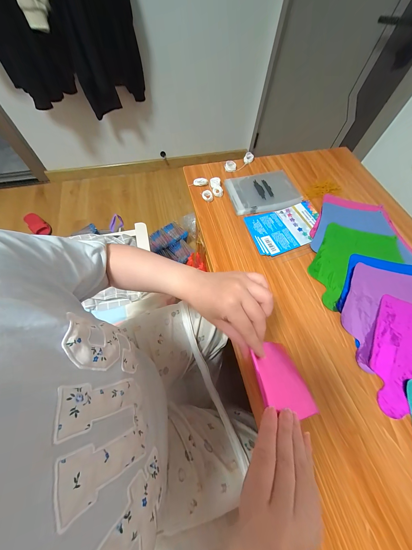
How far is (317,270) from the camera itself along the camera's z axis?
441mm

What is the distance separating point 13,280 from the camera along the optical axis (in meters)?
0.205

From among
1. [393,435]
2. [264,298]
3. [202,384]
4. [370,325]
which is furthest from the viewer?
[202,384]

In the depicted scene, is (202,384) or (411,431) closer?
(411,431)

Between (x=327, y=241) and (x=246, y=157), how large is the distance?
368mm

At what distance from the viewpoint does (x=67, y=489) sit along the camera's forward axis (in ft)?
0.536

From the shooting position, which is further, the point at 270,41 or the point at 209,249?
the point at 270,41

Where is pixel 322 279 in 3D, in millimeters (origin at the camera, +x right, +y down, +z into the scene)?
(256, 9, 434)

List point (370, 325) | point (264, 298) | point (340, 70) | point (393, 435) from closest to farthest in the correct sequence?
point (264, 298) → point (393, 435) → point (370, 325) → point (340, 70)

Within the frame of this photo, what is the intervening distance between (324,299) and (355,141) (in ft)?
2.881

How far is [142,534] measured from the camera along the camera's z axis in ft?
0.645

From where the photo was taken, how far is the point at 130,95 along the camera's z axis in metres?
1.216

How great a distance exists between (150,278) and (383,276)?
505 millimetres

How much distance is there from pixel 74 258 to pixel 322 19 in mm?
1463

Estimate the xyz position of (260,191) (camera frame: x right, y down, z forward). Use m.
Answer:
(0.153, -0.233, 0.556)

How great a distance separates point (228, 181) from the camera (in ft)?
1.884

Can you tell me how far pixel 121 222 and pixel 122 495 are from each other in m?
1.114

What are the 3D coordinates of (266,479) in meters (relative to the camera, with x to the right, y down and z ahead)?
(0.055, 0.184, 0.178)

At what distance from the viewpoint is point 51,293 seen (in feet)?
0.795

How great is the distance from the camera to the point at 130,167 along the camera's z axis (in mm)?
1701

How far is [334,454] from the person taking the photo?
11.49 inches

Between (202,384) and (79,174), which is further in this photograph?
(79,174)

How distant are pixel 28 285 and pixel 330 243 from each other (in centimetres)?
55.6
